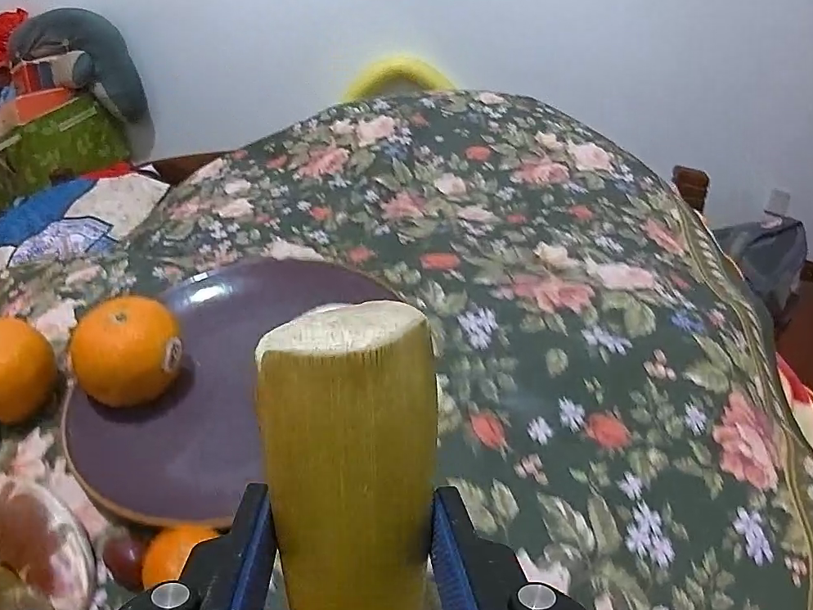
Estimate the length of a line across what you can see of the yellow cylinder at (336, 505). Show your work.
Real size: about 3.4 cm
Edge pixels: (272, 512), (431, 495)
Size in the image = sqrt((431 - 272)^2 + (512 - 495)^2) = 160 px
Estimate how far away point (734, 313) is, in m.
0.28
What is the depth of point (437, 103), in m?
0.58
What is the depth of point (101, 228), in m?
0.88
